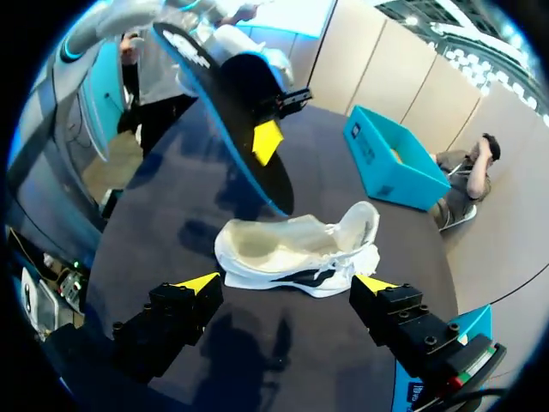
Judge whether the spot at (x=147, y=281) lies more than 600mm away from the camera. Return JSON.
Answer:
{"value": false}
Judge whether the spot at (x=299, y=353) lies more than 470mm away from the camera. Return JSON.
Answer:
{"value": false}
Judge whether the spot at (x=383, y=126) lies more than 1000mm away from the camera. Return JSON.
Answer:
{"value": false}
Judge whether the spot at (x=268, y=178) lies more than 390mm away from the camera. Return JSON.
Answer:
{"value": false}
